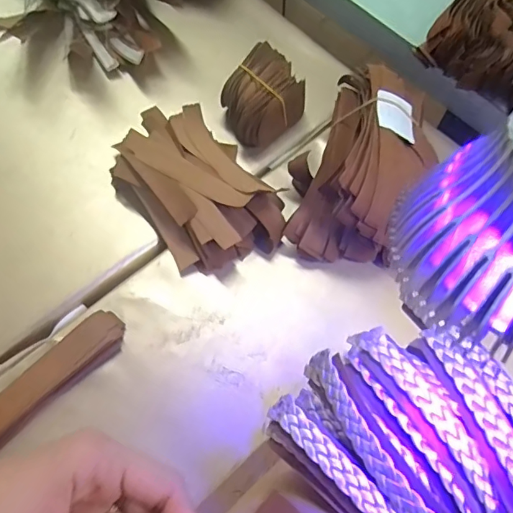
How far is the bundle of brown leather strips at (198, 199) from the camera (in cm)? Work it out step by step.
Endpoints: (146, 109), (248, 255)
Actual size ≈ 14.7 cm
Size in the image = √((248 - 146)² + (255 - 109)²) = 178 px
Focal length ≈ 490 px
Distance from the camera = focal length × actual size / size in the image = 490 × 14.7 / 178 = 40.5 cm
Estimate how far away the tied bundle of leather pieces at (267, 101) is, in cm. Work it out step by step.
Endpoints: (228, 128), (291, 65)
Actual size ≈ 8.1 cm
Size in the image = √((291 - 228)² + (128 - 65)²) = 89 px
Distance from the camera = focal length × actual size / size in the image = 490 × 8.1 / 89 = 44.6 cm
